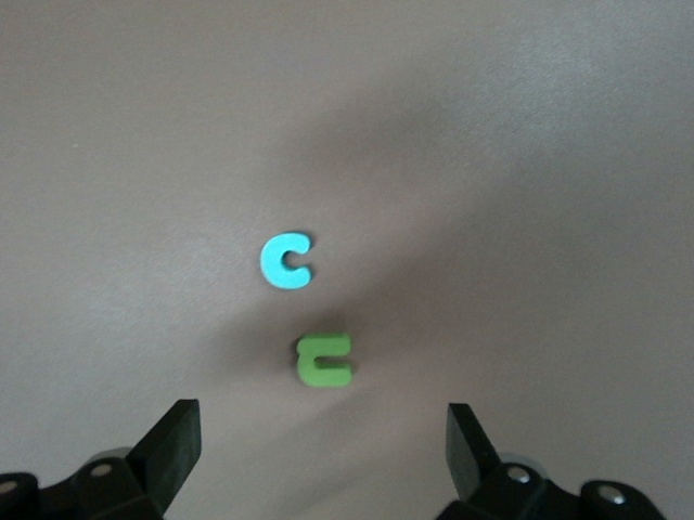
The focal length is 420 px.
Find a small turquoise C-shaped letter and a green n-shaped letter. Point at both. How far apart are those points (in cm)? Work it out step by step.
Small turquoise C-shaped letter: at (283, 276), depth ≈ 18.6 cm
Green n-shaped letter: at (317, 373), depth ≈ 19.2 cm
Offset in the image plane ≈ 4.7 cm
Depth offset = 19.2 - 18.6 = 0.6 cm
Straight-line distance = √(offset in the image plane² + depth offset²) = √(4.7² + 0.6²) = 4.7 cm
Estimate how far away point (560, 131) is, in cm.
18.9
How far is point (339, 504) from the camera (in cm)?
20.8
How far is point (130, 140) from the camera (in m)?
0.184
